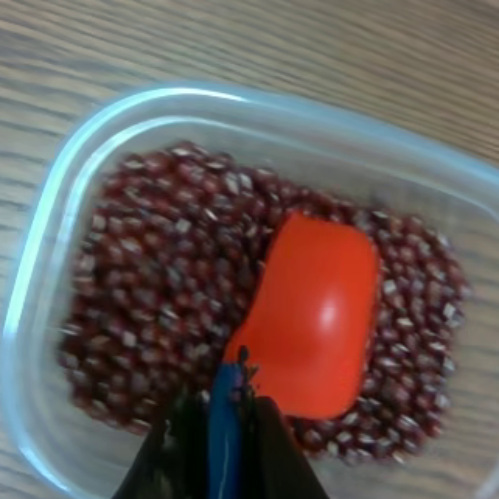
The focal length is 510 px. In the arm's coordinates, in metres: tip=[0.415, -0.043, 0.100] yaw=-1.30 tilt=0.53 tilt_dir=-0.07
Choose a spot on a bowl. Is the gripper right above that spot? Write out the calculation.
Bowl: at (481, 473)
Where the gripper would land: (200, 363)
Offset right in the image ≈ 0.128 m
Offset up in the image ≈ -0.059 m
Image right, in the arm's axes = (cos(yaw), sin(yaw)) = (cos(-1.30), sin(-1.30)) = (0.267, -0.964)
Image up, in the arm's axes = (-sin(yaw), cos(yaw)) = (0.964, 0.267)
Move = offset right × image right + offset up × image up = 0.128 × (0.267, -0.964) + (-0.059) × (0.964, 0.267) = (-0.023, -0.139) m
New position = tip + move = (0.415, -0.043) + (-0.023, -0.139) = (0.392, -0.182) m
Length of the move = √((-0.023)² + (-0.139)²) = 0.141 m
Lined up (within 0.02 m)? 0.141 ≥ 0.02, so no
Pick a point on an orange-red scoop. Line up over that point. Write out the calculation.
Orange-red scoop: at (305, 331)
Where the gripper would land: (200, 363)
Offset right in the image ≈ 0.026 m
Offset up in the image ≈ 0.011 m
Image right, in the arm's axes = (cos(yaw), sin(yaw)) = (cos(-1.30), sin(-1.30)) = (0.267, -0.964)
Image up, in the arm's axes = (-sin(yaw), cos(yaw)) = (0.964, 0.267)
Move = offset right × image right + offset up × image up = 0.026 × (0.267, -0.964) + 0.011 × (0.964, 0.267) = (0.018, -0.022) m
New position = tip + move = (0.415, -0.043) + (0.018, -0.022) = (0.433, -0.065) m
Length of the move = √(0.018² + (-0.022)²) = 0.028 m
Lined up to begin with (within 0.02 m)? 0.028 ≥ 0.02, so no
